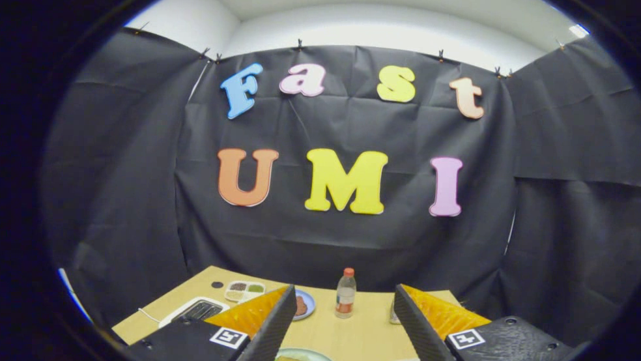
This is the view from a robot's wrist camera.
**Question:** Taking the toaster at 199,311 as the closer one, how much farther is the wooden table at 357,343? I need it in m. Reply in plain English.
**Answer:** 0.072 m behind.

**Question:** Depth-wise, which is further back, the spot at pixel 499,260 or the red cap at 349,272? Reply in plain English.
**Answer:** My answer is the spot at pixel 499,260.

**Question:** Is the compartment dish at 243,290 in front of the spot at pixel 276,260, as seen from the camera? Return a boolean.
**Answer:** True

**Question:** What distance is the blue plate at 311,306 from the camera at? I need it in m. Reply in plain English.
**Answer:** Depth: 0.622 m.

**Question:** what is distance of the spot at pixel 317,136 to the camera
I need it in m. Reply in plain English.
**Answer:** Roughly 0.945 m.

**Question:** Roughly how far is the compartment dish at 243,290 from the toaster at 199,311 in the actual scene? I need it in m. Reply in plain English.
**Answer:** Approximately 0.366 m.

**Question:** Compare the depth of the spot at pixel 420,258 and the spot at pixel 289,73; which is closer to the camera? Reply in plain English.
**Answer:** The spot at pixel 420,258, by the look of it.

**Question:** Tell me the distance from the viewpoint to the spot at pixel 370,236. I need it in m. Reply in plain English.
**Answer:** 0.889 m or so.

